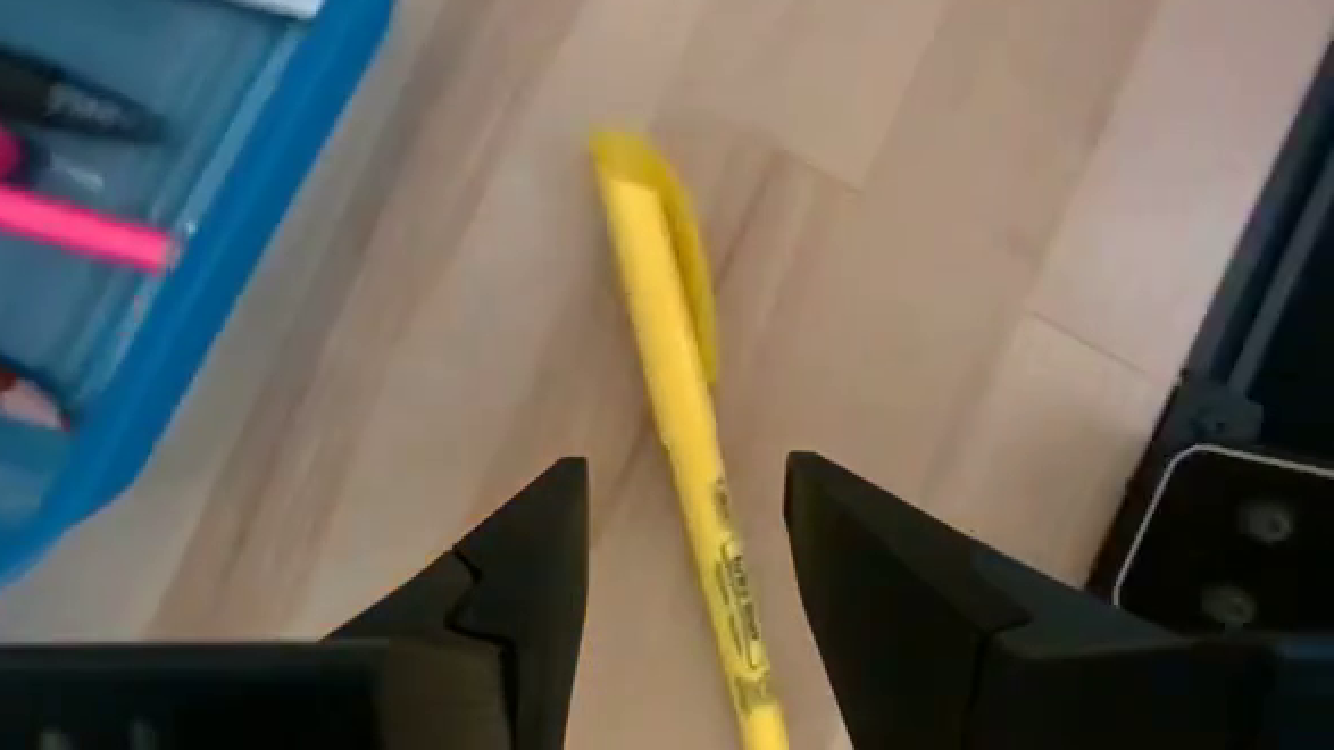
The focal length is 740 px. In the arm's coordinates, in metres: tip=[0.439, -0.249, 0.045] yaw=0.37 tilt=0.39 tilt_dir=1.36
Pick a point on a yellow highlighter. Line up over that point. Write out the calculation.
Yellow highlighter: pixel (644, 194)
Where the gripper would land: (622, 440)
Error right in the picture: about 0.002 m
Error up in the picture: about 0.046 m
Picture right, in the arm's axes = (cos(yaw), sin(yaw)) = (cos(0.37), sin(0.37)) = (0.932, 0.362)
Picture up, in the arm's axes = (-sin(yaw), cos(yaw)) = (-0.362, 0.932)
Move = error right * picture right + error up * picture up = 0.002 * (0.932, 0.362) + 0.046 * (-0.362, 0.932) = (-0.015, 0.044) m
New position = tip + move = (0.439, -0.249) + (-0.015, 0.044) = (0.424, -0.205) m
Distance to move = sqrt((-0.015)^2 + 0.044^2) = 0.046 m
Lined up before the move (within 0.02 m)? 0.046 >= 0.02, so no
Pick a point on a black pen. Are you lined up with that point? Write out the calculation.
Black pen: pixel (3, 82)
Where the gripper would land: (622, 440)
Error right in the picture: about -0.107 m
Error up in the picture: about 0.064 m
Picture right, in the arm's axes = (cos(yaw), sin(yaw)) = (cos(0.37), sin(0.37)) = (0.932, 0.362)
Picture up, in the arm's axes = (-sin(yaw), cos(yaw)) = (-0.362, 0.932)
Move = error right * picture right + error up * picture up = -0.107 * (0.932, 0.362) + 0.064 * (-0.362, 0.932) = (-0.123, 0.021) m
New position = tip + move = (0.439, -0.249) + (-0.123, 0.021) = (0.316, -0.228) m
Distance to move = sqrt((-0.123)^2 + 0.021^2) = 0.125 m
Lined up (within 0.02 m)? 0.125 >= 0.02, so no
